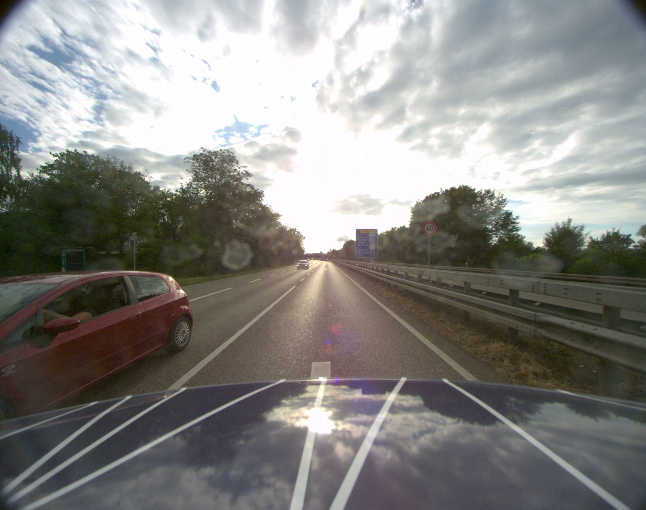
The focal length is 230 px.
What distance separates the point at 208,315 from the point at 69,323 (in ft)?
15.6

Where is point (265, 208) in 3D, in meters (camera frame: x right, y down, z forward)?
(-10.47, -8.32, 42.57)

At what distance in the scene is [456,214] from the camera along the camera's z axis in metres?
29.6

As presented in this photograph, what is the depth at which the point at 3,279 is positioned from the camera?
20477mm

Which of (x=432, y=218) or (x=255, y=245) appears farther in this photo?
(x=255, y=245)

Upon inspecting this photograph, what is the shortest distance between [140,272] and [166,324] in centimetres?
1928

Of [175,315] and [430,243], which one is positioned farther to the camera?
[430,243]

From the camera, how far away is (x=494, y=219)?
93.2ft

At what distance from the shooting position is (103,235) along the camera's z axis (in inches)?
1072

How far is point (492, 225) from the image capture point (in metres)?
30.5

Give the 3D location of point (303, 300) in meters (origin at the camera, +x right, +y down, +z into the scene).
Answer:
(-0.77, 1.84, 9.43)

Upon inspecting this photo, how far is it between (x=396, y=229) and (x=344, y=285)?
48.5m

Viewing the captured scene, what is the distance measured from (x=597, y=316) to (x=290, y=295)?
936 centimetres

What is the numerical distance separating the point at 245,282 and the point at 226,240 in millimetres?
14637

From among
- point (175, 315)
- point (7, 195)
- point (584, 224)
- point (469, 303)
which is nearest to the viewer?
point (175, 315)

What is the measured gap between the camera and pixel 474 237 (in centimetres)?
2793

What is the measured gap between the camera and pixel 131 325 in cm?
307

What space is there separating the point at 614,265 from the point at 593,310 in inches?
1276

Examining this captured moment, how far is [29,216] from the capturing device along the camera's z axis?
2301cm

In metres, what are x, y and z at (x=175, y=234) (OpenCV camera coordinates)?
(-30.67, -4.15, 49.00)

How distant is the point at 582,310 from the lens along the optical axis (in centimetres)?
257

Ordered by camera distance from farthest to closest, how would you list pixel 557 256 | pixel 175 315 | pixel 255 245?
pixel 255 245 > pixel 557 256 > pixel 175 315

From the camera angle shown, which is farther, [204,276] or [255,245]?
[255,245]
